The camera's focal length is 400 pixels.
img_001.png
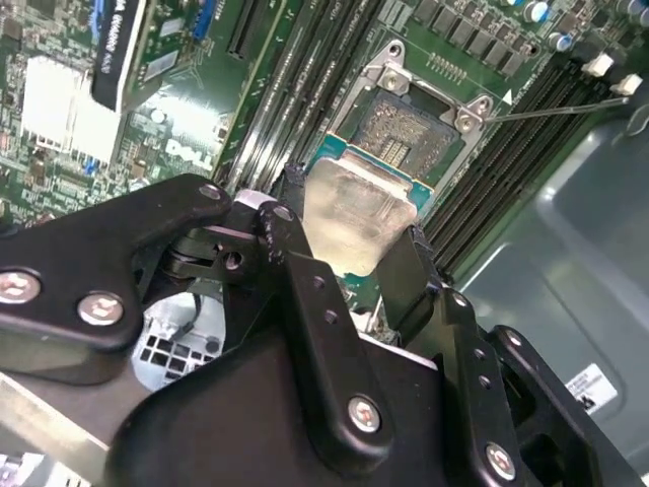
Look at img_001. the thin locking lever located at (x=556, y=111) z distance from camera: 0.21 m.
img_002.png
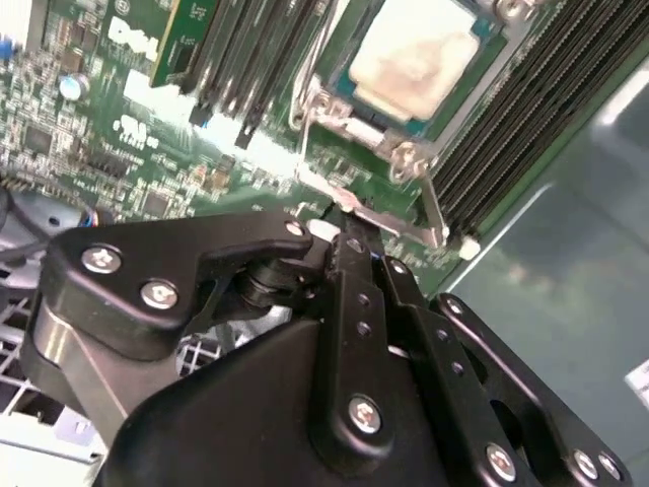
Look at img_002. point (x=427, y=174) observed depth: 0.20 m.
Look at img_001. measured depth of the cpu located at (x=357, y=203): 0.14 m.
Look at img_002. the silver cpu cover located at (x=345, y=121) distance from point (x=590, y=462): 0.15 m.
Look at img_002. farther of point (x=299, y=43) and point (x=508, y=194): Point (x=508, y=194).
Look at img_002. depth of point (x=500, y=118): 0.18 m.
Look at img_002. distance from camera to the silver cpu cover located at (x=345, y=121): 0.18 m.
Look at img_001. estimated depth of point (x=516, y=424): 0.10 m.
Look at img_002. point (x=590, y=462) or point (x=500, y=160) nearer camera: Point (x=590, y=462).
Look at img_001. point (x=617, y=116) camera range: 0.21 m.
